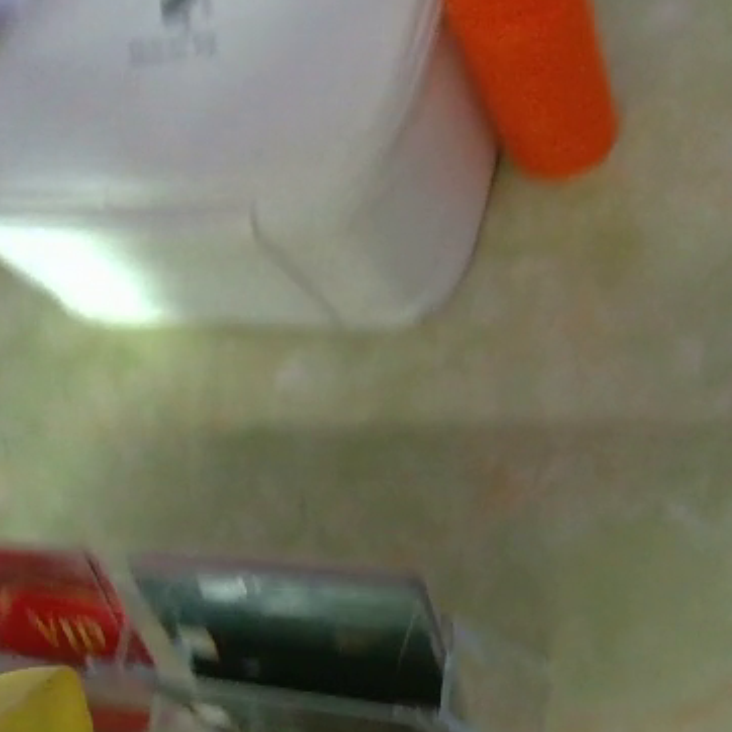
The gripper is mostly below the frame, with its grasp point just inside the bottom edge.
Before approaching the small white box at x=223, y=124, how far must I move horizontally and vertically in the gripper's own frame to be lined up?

3.5 inches left, 1.5 inches up

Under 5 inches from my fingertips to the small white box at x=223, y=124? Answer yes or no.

no

